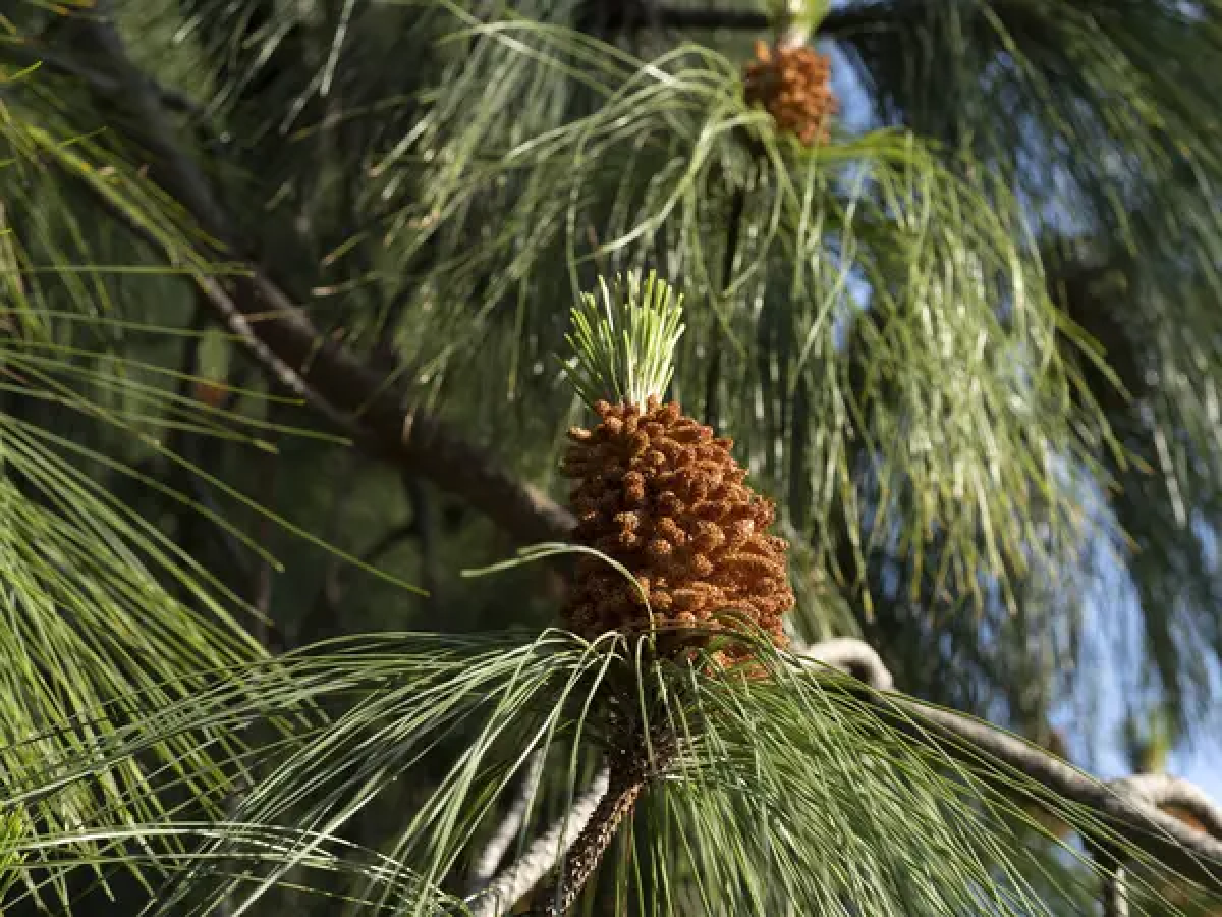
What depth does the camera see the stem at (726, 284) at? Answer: 49.2 inches.
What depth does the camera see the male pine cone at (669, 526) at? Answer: 31.0 inches.
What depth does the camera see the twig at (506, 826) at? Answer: 38.8 inches.
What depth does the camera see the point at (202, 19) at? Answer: 60.8 inches.
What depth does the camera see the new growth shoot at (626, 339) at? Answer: 32.4 inches.
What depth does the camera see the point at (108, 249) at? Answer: 59.7 inches.
